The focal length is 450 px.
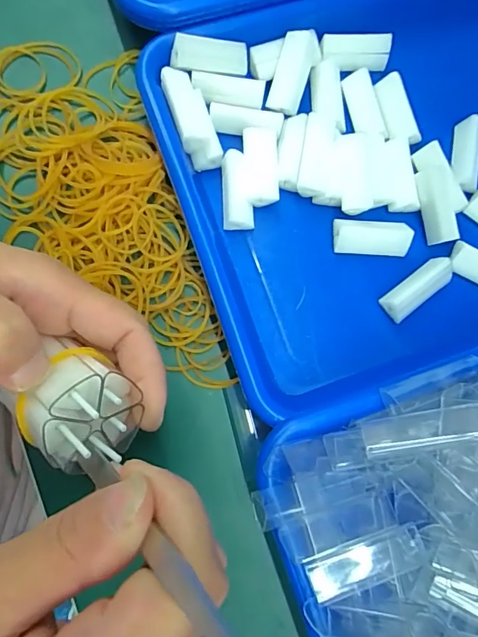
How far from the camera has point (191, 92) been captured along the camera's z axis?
0.267 metres

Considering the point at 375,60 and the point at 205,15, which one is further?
the point at 375,60

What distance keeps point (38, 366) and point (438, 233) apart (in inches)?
9.35

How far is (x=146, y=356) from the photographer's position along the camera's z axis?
0.179 meters

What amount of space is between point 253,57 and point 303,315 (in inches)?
6.49

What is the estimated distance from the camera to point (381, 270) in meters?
0.278

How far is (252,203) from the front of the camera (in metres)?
0.269

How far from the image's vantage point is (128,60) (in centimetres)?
29.2

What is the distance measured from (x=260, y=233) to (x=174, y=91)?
3.79 inches

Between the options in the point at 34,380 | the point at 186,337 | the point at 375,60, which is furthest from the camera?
the point at 375,60

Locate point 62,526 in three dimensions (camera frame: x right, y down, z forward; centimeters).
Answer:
(-4.5, 5.4, 11.6)

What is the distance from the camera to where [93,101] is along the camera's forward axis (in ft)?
0.935

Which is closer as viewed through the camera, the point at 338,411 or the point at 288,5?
the point at 338,411

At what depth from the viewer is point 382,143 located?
0.933 feet

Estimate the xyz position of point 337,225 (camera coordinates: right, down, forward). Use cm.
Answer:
(6.0, -5.7, 27.2)

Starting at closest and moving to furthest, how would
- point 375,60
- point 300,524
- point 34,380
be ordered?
point 34,380 < point 300,524 < point 375,60

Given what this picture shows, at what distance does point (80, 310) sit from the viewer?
173mm

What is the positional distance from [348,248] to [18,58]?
24.2cm

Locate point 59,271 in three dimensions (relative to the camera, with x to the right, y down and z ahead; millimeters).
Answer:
(-69, -18, 174)

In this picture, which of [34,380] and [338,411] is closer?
[34,380]

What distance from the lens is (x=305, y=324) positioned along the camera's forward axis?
269 mm

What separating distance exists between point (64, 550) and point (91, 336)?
0.084m

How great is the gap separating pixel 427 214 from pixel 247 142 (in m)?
0.119
